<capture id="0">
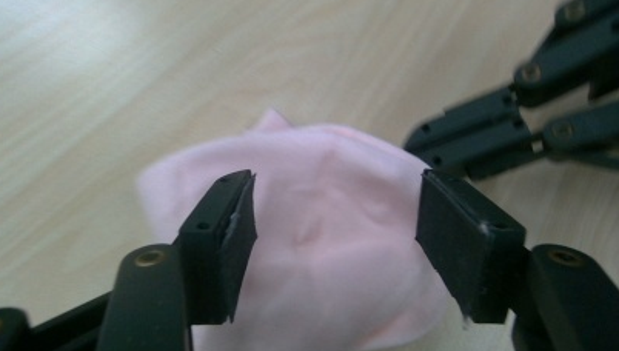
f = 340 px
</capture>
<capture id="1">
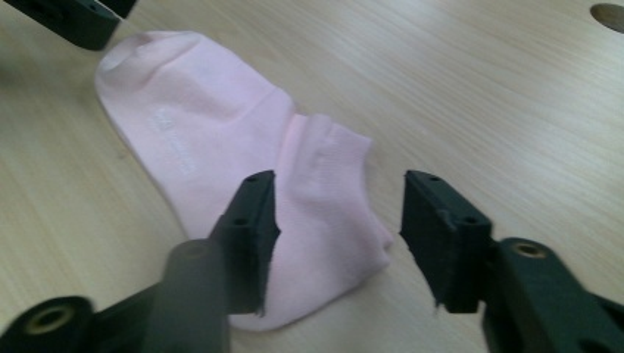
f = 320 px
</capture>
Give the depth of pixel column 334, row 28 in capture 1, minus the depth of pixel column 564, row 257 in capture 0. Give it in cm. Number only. 17.1
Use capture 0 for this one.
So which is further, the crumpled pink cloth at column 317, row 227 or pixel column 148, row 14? pixel column 148, row 14
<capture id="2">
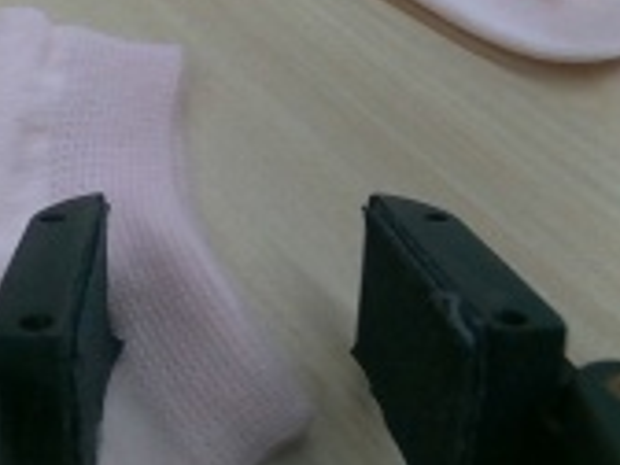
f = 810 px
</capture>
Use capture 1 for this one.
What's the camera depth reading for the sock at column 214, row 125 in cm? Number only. 16.9
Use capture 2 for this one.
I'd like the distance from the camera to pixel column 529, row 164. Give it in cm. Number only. 14.2
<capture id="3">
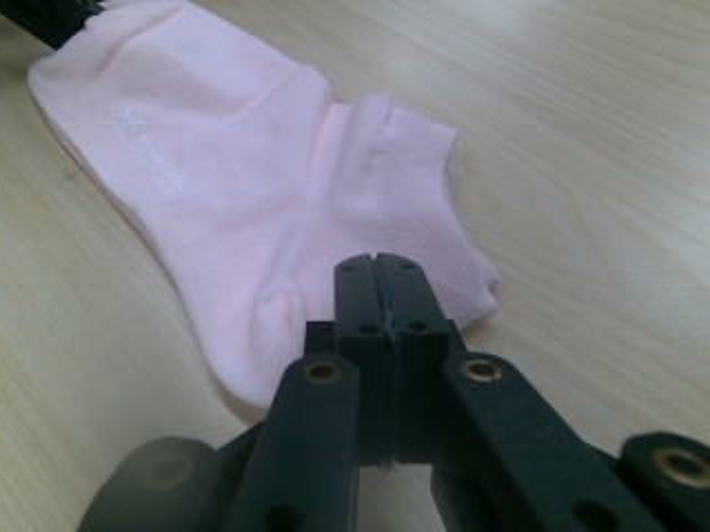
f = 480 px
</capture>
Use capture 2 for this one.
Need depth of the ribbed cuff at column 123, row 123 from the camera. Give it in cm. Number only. 12.7
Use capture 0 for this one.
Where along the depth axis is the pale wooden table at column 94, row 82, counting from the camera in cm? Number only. 15.9
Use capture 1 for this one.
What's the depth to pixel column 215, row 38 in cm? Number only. 21.8
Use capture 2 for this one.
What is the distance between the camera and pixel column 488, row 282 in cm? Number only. 8.1
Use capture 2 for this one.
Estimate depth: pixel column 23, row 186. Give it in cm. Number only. 10.2
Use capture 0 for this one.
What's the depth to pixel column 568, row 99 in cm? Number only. 17.0
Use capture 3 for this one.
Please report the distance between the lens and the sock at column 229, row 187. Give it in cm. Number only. 13.5
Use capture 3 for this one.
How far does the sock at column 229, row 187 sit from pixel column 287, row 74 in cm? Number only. 5.6
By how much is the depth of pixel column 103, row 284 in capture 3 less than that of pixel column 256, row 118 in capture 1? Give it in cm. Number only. 4.0
